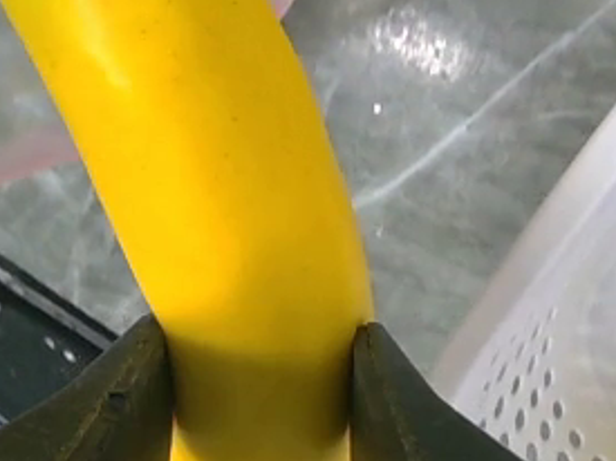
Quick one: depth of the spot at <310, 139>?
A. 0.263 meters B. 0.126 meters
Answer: B
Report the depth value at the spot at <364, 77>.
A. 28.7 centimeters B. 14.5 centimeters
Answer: A
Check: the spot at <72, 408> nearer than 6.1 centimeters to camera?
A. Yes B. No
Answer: B
